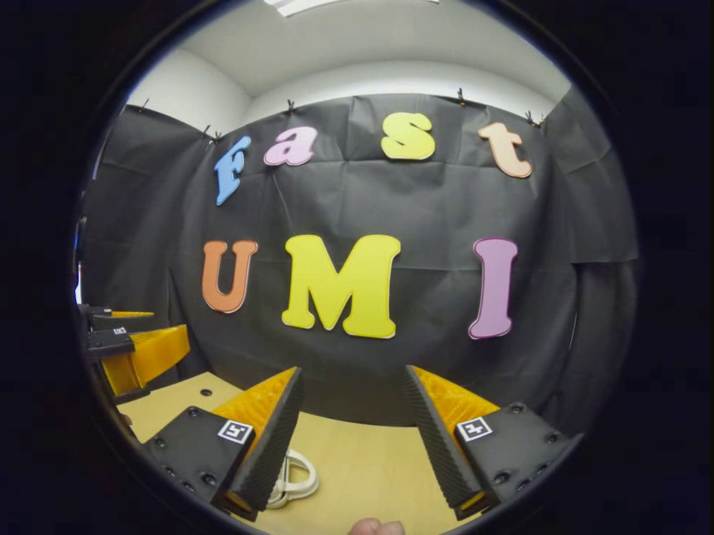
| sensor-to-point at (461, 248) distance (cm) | 67.9 |
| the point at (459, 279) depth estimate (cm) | 66.5 |
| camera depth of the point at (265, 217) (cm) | 87.1 |
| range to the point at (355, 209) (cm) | 76.8 |
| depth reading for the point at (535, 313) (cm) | 63.0 |
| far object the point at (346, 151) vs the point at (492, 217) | point at (346, 151) |
